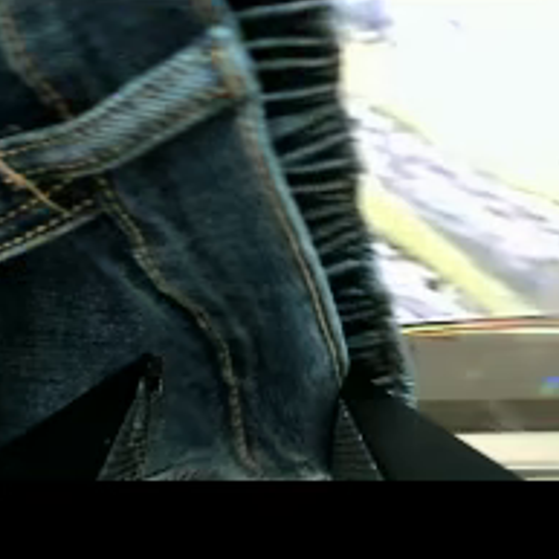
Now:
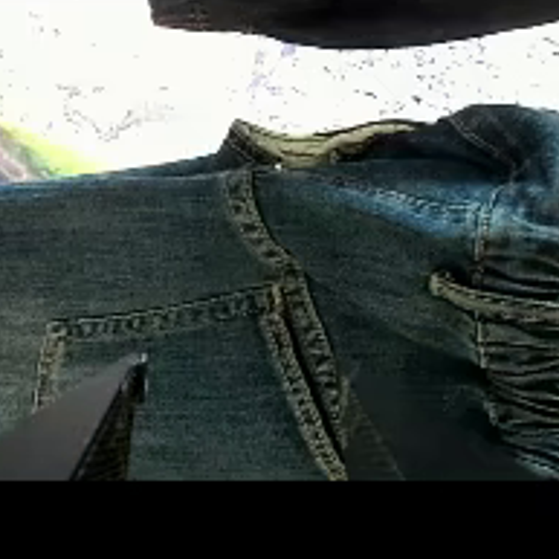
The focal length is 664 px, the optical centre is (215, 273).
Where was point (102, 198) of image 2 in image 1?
out of view
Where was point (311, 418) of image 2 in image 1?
out of view
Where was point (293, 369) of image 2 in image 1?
out of view
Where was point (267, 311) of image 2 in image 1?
out of view
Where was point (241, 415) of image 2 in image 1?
out of view
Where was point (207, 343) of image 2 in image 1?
out of view
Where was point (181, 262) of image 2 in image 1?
out of view
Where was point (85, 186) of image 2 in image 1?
out of view
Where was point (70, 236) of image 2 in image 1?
out of view
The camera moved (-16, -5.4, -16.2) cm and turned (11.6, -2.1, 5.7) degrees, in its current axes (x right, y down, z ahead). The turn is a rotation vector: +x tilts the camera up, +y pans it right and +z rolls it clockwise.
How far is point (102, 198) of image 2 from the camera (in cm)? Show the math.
In image 1: out of view, so can't triangulate
Depth by eye ≈ 32.0 cm
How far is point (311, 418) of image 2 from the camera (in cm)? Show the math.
In image 1: out of view, so can't triangulate
Depth by eye ≈ 31.3 cm
